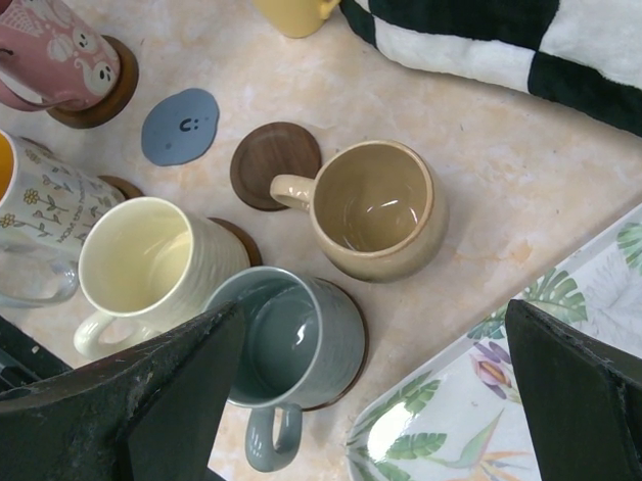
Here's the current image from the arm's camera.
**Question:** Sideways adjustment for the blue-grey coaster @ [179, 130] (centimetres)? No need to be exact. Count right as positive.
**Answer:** -20

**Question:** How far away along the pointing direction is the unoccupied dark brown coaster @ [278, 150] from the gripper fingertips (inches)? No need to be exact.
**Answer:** 10

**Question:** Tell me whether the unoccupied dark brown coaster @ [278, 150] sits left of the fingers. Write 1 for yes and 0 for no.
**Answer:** 1

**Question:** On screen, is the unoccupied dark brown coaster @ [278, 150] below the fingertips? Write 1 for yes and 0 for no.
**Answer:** 0

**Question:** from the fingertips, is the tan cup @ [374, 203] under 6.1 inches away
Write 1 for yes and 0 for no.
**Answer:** 0

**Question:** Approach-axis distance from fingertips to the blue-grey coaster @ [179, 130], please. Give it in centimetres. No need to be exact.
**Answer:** 30

